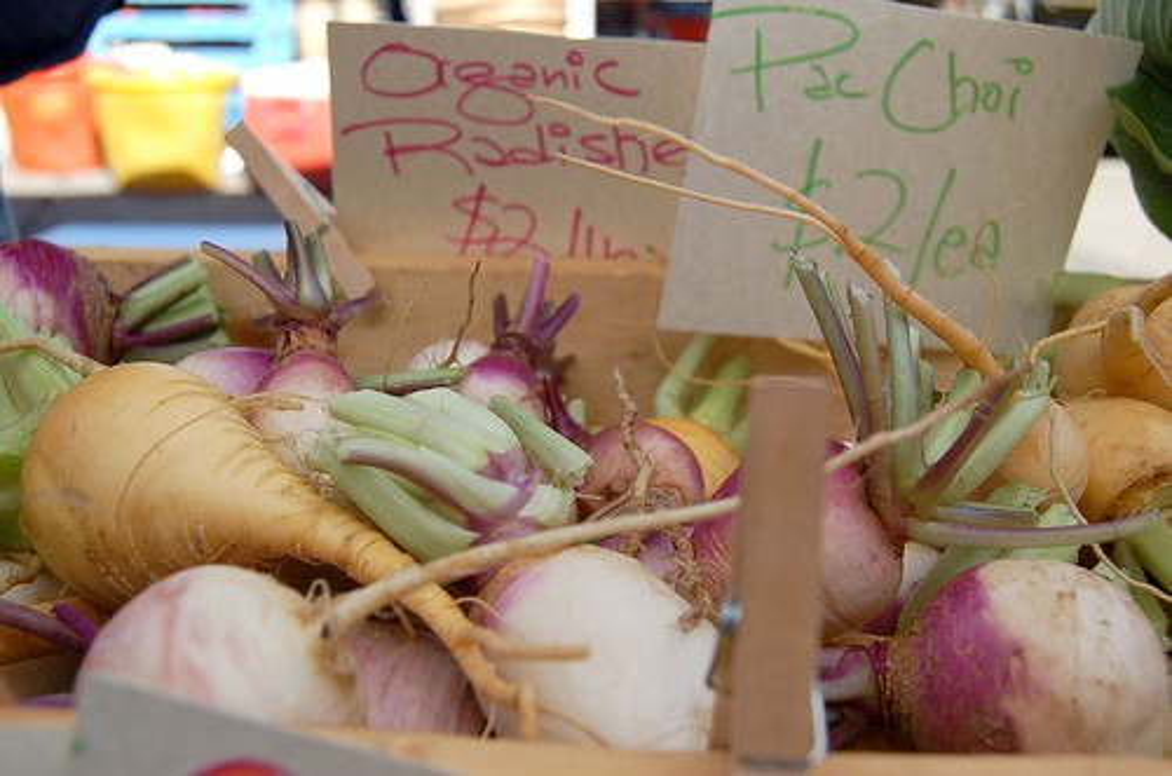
Estimate the distance from the camera to the white root vegetable at pixel (230,648). Use centimeters. Number only.
Answer: 41.4
Tell me the distance from the viewpoint to pixel (629,104). Use centimeters. Number only.
Answer: 66.9
distance from camera to the handwritten sign at pixel (500,141)? Use centimeters. Number only.
Answer: 67.7
camera to pixel (341,666) distance pls
Use centimeters. Number only.
Answer: 42.2
For this image, determine the depth of pixel (486,486). Use centimeters. Number only.
Answer: 47.1
Checking: how far is the handwritten sign at pixel (500,141) from the white root vegetable at pixel (230,648)? Use centimeters. Number only.
Answer: 30.9
Please determine how far apart pixel (1079,352) and pixel (629,104) are. Use centimeters. Number only.
Answer: 19.3
